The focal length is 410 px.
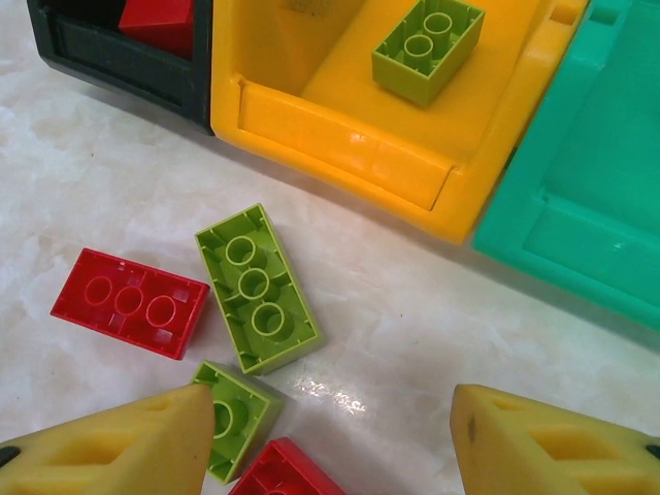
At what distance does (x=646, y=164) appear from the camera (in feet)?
0.574

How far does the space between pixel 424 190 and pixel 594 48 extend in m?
0.063

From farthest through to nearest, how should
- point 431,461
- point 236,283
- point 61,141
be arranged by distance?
1. point 61,141
2. point 236,283
3. point 431,461

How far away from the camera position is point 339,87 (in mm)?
212

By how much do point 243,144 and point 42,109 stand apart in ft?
0.528

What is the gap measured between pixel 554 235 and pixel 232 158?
0.508 ft

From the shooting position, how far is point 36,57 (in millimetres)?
264

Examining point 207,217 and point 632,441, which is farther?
point 207,217

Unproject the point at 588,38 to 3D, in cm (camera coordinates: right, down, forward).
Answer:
(7.0, -5.8, 10.9)

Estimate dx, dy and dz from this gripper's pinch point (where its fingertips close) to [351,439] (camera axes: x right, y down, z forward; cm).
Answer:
(0.8, 3.8, 6.5)

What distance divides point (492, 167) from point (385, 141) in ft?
0.129

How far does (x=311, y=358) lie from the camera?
171 millimetres

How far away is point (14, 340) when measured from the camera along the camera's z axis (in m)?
0.195

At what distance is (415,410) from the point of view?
0.520 feet

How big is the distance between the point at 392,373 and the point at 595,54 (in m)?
0.126

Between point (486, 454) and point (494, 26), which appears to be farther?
point (494, 26)

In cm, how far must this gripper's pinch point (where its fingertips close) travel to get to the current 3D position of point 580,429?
4.9

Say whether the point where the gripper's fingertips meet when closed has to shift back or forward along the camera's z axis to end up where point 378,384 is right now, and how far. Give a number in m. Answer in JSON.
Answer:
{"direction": "forward", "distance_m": 0.071}

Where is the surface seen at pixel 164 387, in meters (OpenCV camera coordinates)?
(-0.072, 0.059, 0.176)

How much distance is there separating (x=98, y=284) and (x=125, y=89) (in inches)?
3.81

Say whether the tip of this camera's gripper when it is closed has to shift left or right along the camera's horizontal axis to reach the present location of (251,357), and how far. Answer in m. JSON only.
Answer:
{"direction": "left", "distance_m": 0.032}

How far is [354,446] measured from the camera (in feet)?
0.517

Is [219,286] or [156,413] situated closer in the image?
[156,413]

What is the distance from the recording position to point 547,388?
6.07 inches

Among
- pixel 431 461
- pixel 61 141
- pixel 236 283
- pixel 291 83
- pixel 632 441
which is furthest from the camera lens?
pixel 61 141

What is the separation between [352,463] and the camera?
0.510 feet

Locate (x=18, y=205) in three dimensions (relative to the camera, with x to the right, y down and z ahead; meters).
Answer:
(-0.174, -0.026, 0.224)
